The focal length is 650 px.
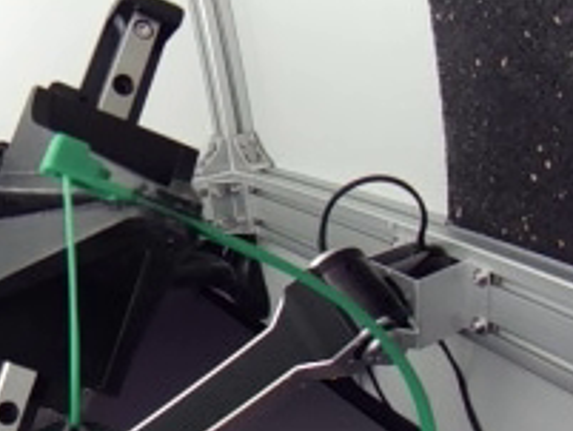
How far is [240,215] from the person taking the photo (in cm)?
81.2

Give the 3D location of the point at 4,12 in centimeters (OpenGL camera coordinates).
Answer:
(-30.9, 24.0, -66.9)

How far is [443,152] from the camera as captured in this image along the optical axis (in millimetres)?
543

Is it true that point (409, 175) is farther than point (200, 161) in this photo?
No

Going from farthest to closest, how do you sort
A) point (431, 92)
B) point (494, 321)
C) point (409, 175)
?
point (409, 175) → point (431, 92) → point (494, 321)

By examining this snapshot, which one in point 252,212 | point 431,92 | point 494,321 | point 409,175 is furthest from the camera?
point 252,212

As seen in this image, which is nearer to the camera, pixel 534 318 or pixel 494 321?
pixel 534 318

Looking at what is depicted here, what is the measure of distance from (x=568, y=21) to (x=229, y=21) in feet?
1.586

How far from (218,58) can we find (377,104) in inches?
10.57

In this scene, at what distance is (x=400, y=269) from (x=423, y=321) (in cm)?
4.4

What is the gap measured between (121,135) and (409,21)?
397 millimetres

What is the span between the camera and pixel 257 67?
769 millimetres

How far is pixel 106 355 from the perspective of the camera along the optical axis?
0.178 m

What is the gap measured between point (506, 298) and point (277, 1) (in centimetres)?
39.7

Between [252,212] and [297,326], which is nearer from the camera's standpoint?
[297,326]

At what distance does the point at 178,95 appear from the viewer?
0.799 meters

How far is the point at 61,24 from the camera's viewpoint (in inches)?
27.84

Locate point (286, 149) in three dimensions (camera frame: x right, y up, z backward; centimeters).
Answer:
(0.1, 7.7, -76.9)

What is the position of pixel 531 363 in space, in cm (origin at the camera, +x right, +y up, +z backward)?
(19.0, -10.3, -45.6)

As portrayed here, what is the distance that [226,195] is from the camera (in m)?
0.807

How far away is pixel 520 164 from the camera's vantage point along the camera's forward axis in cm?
45.6

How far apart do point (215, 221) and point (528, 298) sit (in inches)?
17.65

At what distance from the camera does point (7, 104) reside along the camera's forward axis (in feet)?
2.267
